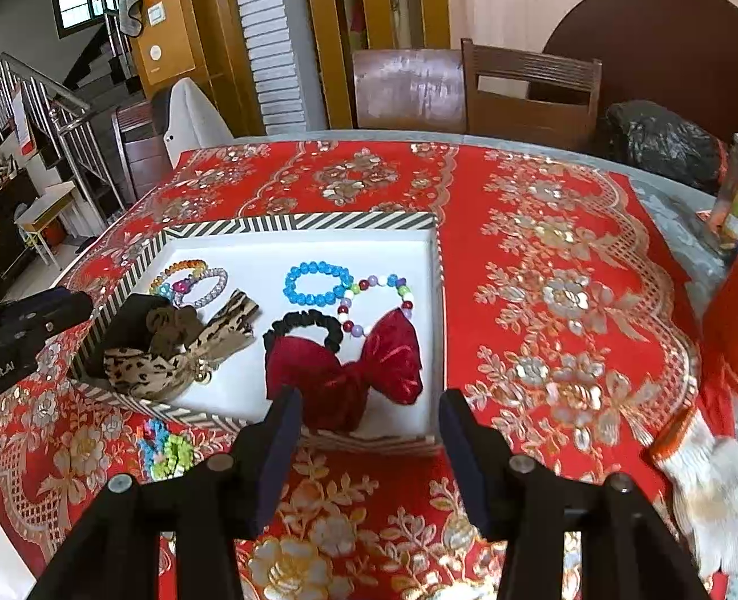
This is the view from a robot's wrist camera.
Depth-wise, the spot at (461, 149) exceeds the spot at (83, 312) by 35.9 centimeters.
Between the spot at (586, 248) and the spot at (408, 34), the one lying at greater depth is the spot at (408, 34).
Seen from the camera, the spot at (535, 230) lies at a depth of 36.1 centimeters.
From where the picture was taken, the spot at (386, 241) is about 35.2 centimeters away.
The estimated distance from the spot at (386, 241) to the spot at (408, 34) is 94.5 centimeters.
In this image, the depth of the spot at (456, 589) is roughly 14.4 centimeters.
